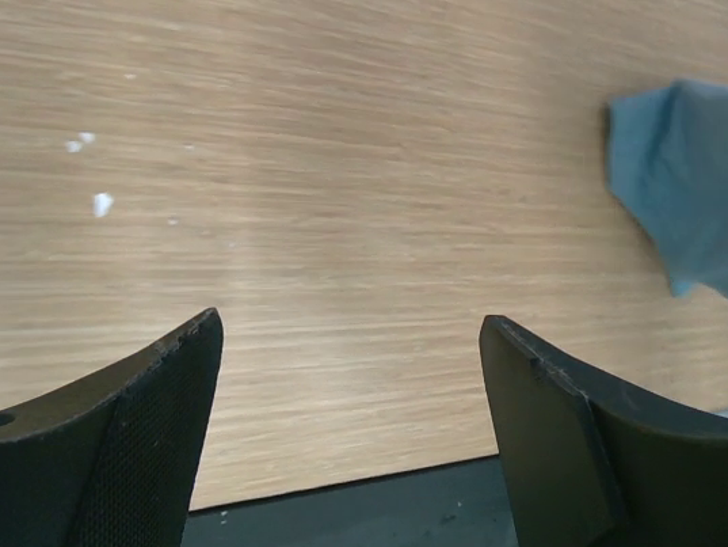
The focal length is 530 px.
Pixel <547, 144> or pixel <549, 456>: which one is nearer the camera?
pixel <549, 456>

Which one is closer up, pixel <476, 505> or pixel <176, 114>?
pixel <176, 114>

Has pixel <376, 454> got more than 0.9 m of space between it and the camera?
no

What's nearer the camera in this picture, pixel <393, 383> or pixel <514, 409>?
pixel <514, 409>

